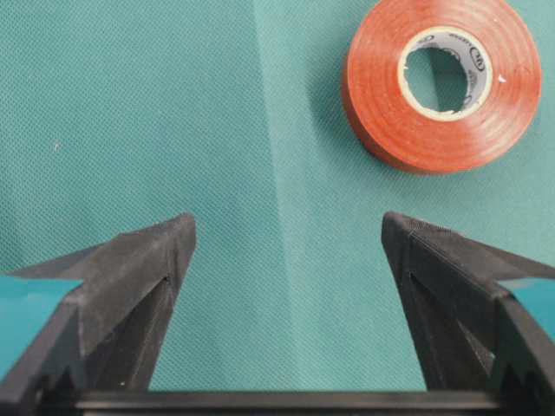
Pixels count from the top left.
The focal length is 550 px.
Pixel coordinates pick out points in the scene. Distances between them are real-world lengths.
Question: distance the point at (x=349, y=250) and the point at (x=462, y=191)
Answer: About 5.3 cm.

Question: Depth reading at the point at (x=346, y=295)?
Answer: About 22.2 cm.

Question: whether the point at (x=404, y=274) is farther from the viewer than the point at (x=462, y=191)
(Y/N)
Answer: N.

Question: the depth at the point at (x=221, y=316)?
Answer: About 22.0 cm.

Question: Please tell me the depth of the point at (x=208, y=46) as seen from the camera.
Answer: About 22.5 cm.

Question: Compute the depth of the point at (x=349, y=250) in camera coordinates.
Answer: About 22.3 cm.

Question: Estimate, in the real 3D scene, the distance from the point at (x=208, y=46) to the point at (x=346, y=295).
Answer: About 11.6 cm.

